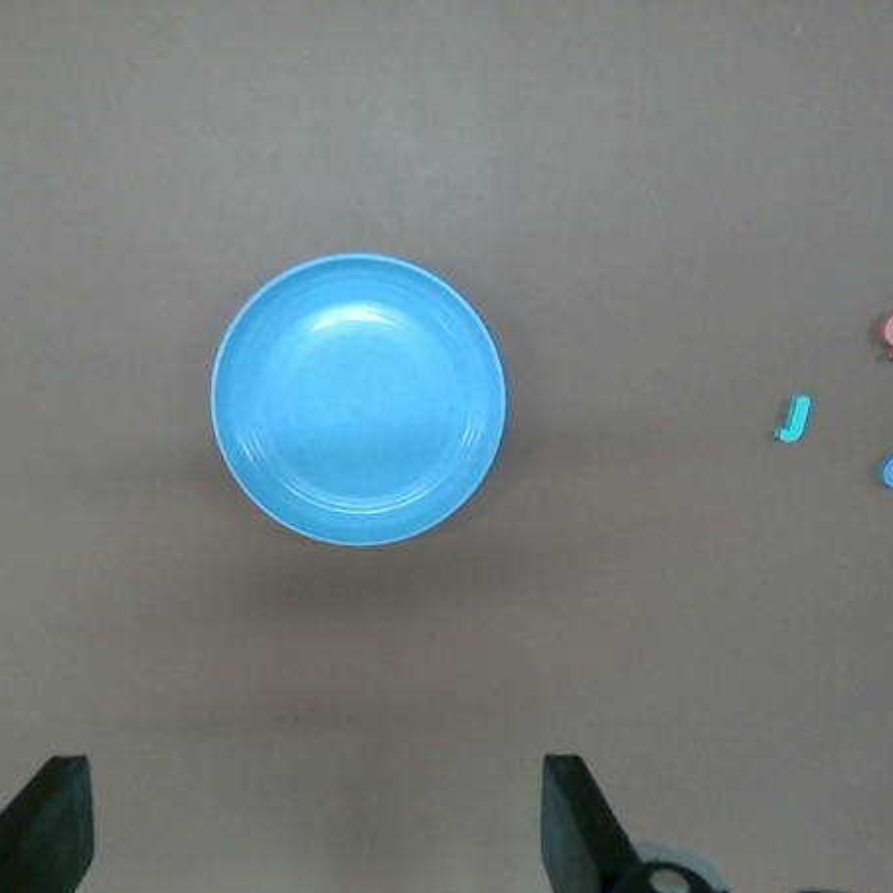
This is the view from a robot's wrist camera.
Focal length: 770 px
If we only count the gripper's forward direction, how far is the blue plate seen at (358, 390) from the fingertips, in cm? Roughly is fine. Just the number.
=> 37
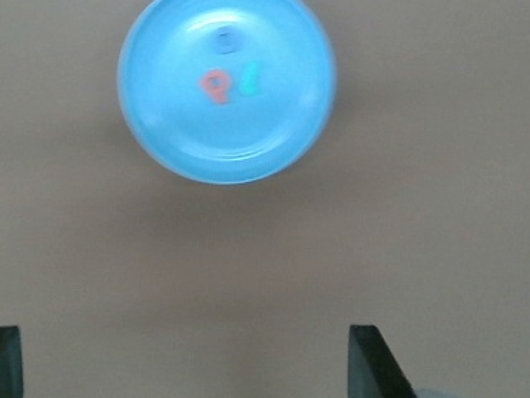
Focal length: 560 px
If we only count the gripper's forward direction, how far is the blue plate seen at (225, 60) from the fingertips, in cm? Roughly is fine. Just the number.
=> 37
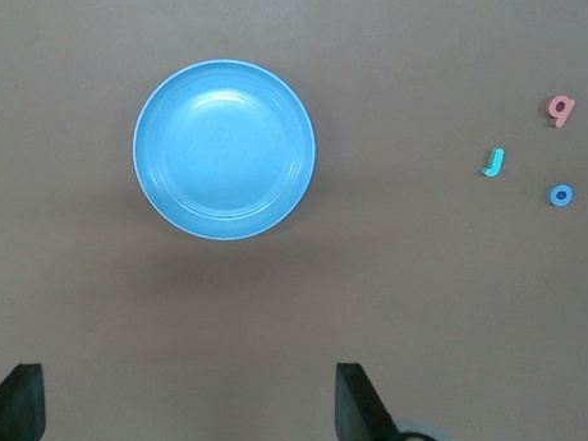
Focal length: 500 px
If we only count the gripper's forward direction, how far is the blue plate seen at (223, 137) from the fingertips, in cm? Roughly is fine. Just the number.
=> 40
